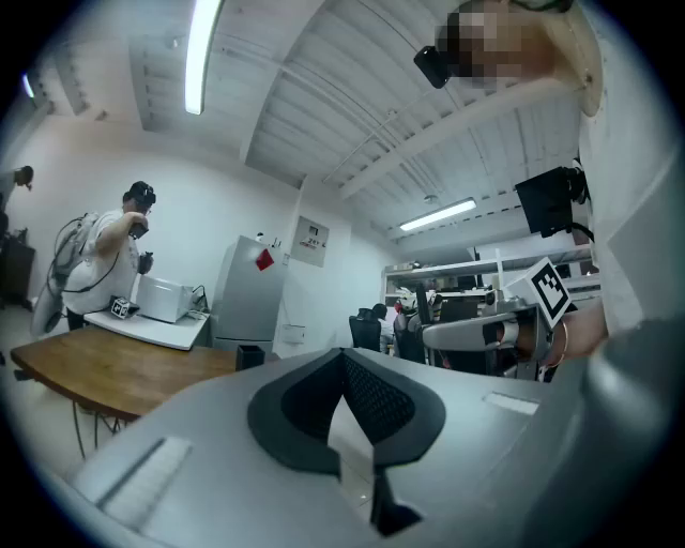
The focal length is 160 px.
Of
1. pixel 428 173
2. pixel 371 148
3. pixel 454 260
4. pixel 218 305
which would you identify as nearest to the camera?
pixel 218 305

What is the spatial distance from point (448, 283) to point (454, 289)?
0.151m

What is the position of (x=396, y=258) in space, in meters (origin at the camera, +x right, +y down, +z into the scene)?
(1.286, -0.331, 3.758)

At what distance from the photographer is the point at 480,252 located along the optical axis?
3139mm

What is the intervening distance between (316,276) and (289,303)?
1.619ft

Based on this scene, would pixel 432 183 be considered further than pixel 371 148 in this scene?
Yes

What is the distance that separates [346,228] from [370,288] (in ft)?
4.028

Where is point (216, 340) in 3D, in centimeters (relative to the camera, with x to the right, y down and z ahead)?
(-97.1, 53.0, 100.4)

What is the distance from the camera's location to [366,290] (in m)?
2.940

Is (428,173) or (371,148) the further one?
(428,173)

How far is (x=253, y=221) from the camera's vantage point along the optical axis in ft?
6.087

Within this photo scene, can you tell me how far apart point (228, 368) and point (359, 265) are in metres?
2.518

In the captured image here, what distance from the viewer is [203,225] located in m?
1.487

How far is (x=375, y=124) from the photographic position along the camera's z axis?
4.418 feet

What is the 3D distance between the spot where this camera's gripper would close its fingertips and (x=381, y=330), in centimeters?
191.8

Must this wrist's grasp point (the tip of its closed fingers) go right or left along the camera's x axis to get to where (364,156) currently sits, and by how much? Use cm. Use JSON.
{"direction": "right", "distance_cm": 27.2}

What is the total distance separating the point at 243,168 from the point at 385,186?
82.60 inches

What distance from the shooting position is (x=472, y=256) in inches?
125.56

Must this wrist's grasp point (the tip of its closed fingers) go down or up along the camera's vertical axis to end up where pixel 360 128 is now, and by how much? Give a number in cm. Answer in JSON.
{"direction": "up", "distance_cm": 165.6}

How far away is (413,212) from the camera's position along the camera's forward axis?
9.216 ft

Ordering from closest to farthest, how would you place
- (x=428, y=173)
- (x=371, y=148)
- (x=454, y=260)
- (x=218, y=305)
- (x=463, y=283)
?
1. (x=218, y=305)
2. (x=371, y=148)
3. (x=428, y=173)
4. (x=463, y=283)
5. (x=454, y=260)

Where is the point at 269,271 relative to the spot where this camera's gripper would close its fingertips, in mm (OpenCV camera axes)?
(-667, -62, 1259)

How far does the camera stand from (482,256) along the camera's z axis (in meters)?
3.098

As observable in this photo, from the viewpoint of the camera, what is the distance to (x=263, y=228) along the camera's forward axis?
6.336ft

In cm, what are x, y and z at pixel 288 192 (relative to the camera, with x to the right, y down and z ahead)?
(-80.9, -119.3, 219.1)

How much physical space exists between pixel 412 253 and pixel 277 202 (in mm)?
3009

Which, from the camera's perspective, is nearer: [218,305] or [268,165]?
[218,305]
